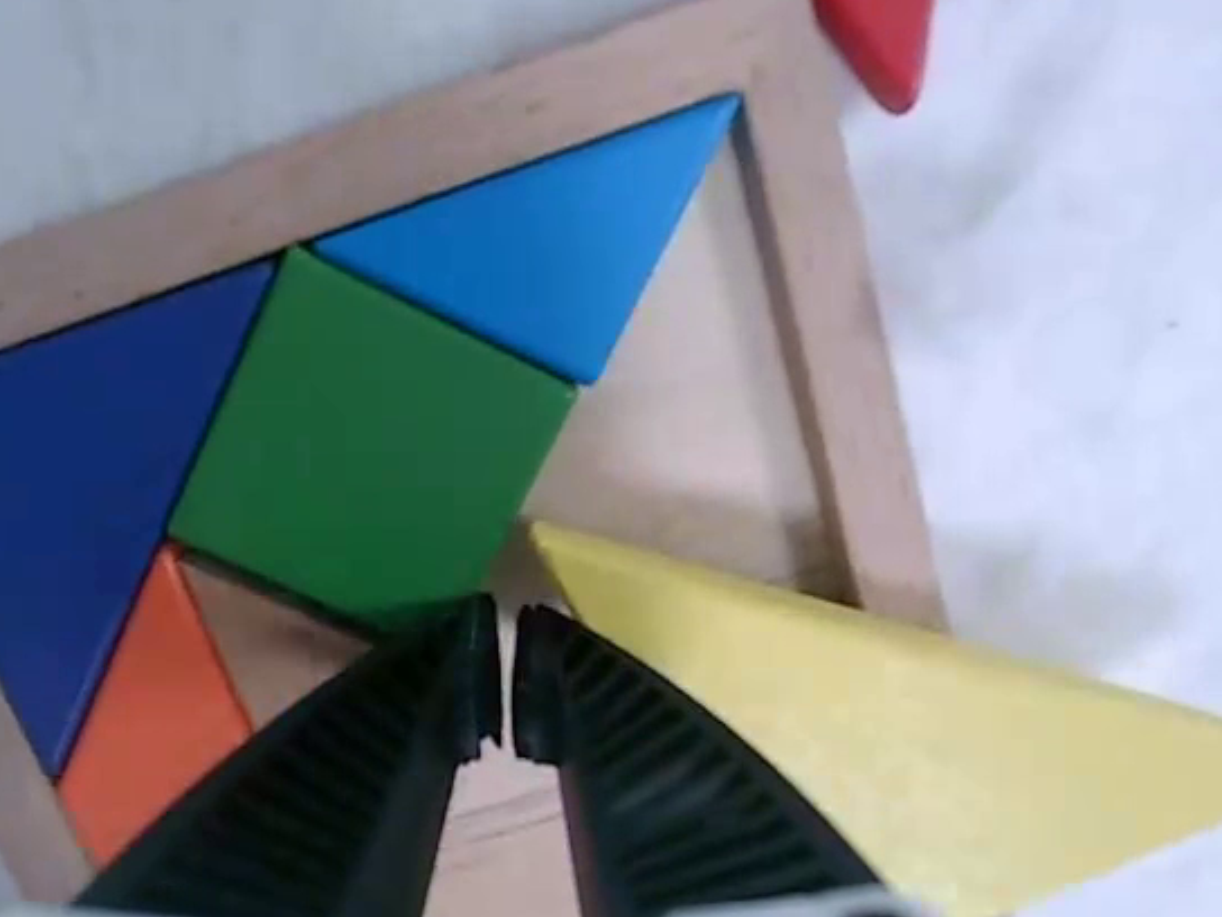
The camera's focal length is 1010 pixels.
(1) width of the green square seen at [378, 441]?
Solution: 3.5 cm
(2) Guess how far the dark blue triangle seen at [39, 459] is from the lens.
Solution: 11.3 cm
